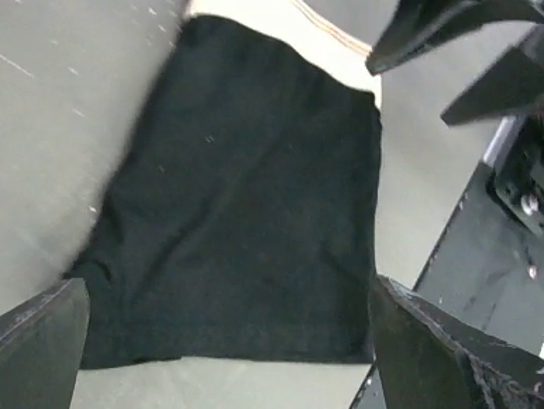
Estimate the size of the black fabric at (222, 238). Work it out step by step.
True span ≈ 18.9 cm
Edges: (218, 356), (232, 23)
Span in the image = √((232 − 218)² + (356 − 23)²) = 333 px
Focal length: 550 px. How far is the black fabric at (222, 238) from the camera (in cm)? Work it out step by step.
Distance = focal length × true span ÷ span in the image = 550 × 18.9 ÷ 333 = 31.2 cm
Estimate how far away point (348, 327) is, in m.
0.338
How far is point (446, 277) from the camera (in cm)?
38.4
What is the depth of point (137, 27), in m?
0.326
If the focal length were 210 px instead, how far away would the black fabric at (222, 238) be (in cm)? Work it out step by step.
Distance = focal length × true span ÷ span in the image = 210 × 18.9 ÷ 333 = 11.9 cm
